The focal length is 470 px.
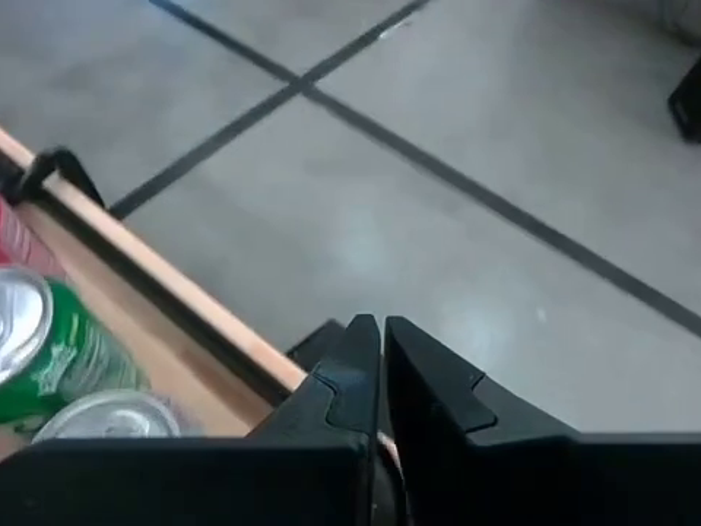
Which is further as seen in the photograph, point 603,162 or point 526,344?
point 603,162

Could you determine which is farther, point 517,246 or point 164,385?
point 517,246

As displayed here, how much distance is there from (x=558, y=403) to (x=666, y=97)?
1.479m

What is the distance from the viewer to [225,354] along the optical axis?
0.446 meters

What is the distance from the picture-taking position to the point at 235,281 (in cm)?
144.2

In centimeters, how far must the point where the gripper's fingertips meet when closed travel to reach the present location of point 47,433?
13.6

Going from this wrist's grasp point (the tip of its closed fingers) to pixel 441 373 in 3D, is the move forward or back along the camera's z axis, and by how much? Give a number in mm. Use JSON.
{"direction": "back", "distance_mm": 33}

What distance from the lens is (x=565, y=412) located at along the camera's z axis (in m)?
1.284

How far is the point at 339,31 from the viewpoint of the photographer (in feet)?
6.940

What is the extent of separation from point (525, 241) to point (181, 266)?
3.627 feet

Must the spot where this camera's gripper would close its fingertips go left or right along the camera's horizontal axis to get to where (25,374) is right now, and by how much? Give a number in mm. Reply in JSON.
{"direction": "left", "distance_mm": 134}

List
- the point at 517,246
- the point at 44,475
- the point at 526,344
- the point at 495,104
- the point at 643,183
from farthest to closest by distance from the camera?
the point at 495,104, the point at 643,183, the point at 517,246, the point at 526,344, the point at 44,475

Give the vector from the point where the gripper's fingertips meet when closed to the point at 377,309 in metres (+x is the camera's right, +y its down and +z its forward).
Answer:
(0.071, 0.119, 1.310)

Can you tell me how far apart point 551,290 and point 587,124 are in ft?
2.634

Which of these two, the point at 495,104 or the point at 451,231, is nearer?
the point at 451,231

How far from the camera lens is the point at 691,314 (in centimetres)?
145.2

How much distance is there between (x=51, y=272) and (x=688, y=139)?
2176mm

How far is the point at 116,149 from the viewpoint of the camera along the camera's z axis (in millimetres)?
1687

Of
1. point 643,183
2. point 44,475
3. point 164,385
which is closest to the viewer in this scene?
point 44,475

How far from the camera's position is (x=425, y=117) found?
1852 mm

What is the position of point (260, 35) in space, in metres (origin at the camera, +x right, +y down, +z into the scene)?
(-0.396, -1.001, 2.068)

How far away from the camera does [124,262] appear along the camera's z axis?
493mm

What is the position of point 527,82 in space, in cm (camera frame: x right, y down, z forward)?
(74.8, -76.0, 199.0)

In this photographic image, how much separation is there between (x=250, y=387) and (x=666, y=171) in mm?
1888

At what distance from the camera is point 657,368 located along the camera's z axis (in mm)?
1359

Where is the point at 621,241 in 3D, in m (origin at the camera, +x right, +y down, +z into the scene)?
(0.906, -0.071, 1.585)

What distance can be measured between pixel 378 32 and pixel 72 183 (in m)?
1.906
